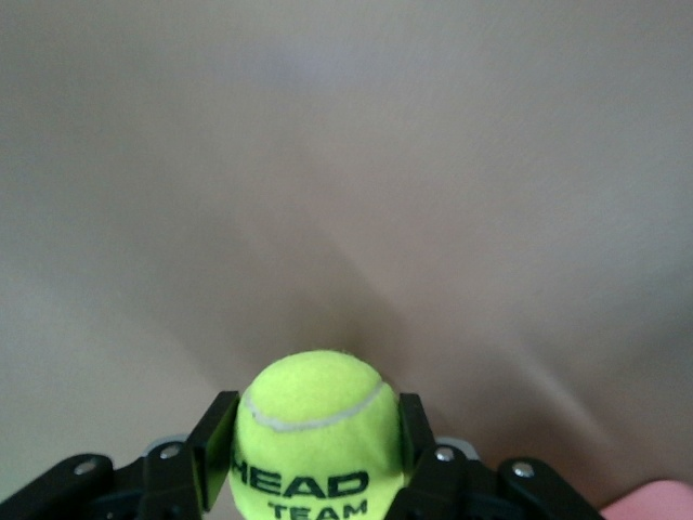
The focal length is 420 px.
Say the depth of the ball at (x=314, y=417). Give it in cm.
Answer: 12.6 cm.
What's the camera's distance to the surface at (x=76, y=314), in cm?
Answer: 19.9 cm.
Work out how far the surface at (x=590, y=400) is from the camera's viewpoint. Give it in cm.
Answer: 16.7 cm.
